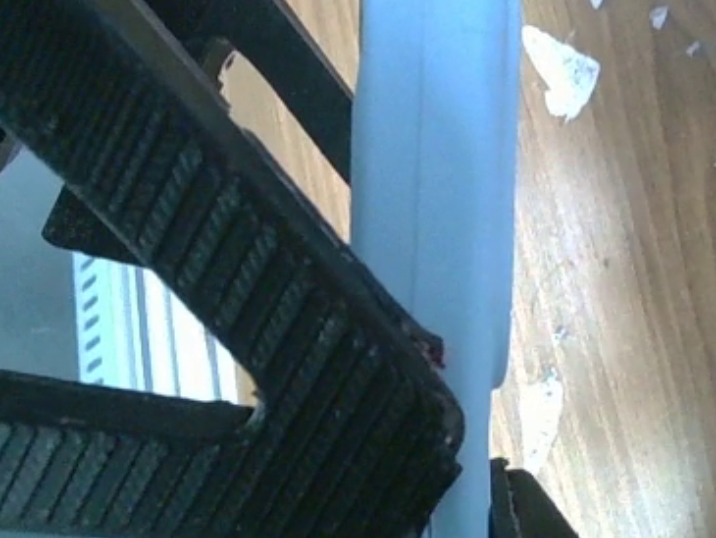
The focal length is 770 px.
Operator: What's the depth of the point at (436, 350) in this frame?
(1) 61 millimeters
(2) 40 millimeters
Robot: (1)
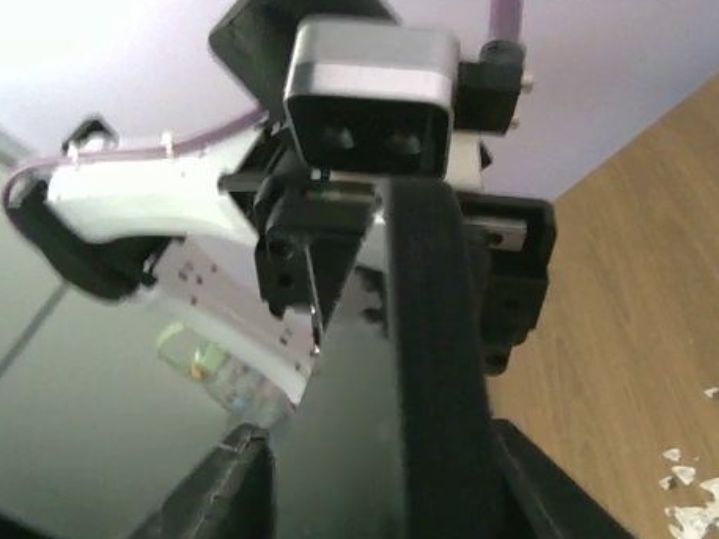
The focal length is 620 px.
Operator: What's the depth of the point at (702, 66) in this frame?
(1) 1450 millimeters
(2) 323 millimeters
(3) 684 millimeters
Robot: (3)
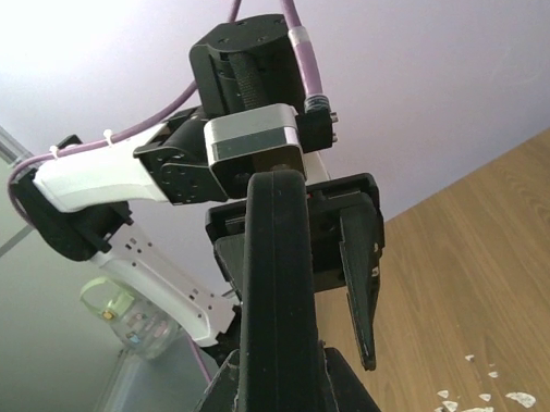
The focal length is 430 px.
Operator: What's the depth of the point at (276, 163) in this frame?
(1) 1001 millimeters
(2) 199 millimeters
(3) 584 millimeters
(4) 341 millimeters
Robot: (2)
